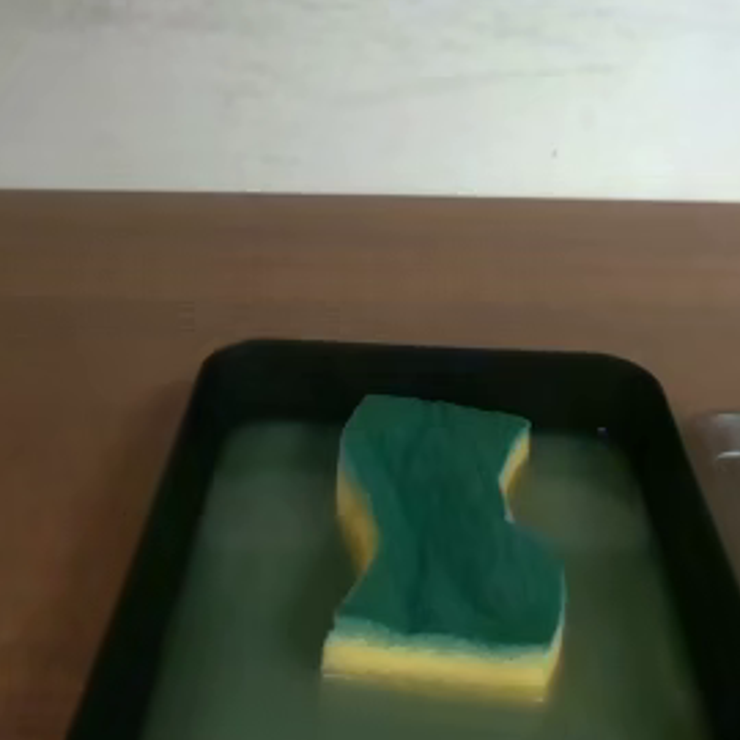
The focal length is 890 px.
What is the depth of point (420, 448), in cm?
33.2
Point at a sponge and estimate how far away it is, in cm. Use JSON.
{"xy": [453, 607], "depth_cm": 26.7}
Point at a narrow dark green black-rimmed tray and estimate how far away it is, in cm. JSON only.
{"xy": [215, 719], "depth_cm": 26.2}
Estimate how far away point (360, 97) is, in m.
0.595
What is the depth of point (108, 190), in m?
0.619
